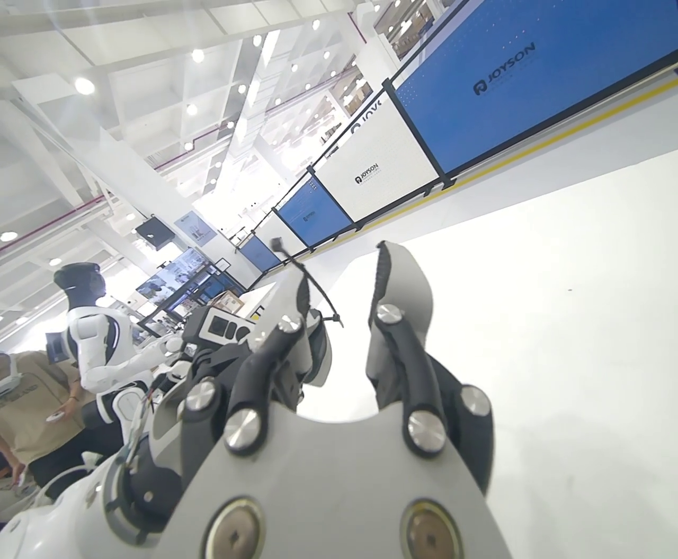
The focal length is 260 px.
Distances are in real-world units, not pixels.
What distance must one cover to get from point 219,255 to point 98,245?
2369 mm

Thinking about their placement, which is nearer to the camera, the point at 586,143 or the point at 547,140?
the point at 586,143

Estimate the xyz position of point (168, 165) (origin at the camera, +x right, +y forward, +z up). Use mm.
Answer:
(-3723, 5046, 2243)

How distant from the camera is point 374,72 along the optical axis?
206.51 inches

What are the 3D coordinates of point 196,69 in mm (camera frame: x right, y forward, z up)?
(-2550, 4102, 3504)

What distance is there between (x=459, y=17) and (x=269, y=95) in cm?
476.3

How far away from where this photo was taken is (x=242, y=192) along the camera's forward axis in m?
5.761

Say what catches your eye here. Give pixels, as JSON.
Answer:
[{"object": "thin black zip tie", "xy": [318, 287]}]

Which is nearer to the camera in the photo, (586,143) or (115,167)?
(586,143)

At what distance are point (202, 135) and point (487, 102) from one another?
558.3 centimetres

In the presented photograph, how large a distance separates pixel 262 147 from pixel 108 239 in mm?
3677

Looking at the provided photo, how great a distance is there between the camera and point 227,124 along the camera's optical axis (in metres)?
5.399

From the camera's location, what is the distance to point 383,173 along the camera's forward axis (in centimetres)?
267.9

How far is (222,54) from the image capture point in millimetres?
4211

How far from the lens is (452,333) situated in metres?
0.323

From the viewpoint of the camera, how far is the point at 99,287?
142.2 centimetres

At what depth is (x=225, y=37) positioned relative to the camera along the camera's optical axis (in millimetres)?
3806

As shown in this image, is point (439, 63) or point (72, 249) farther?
point (72, 249)
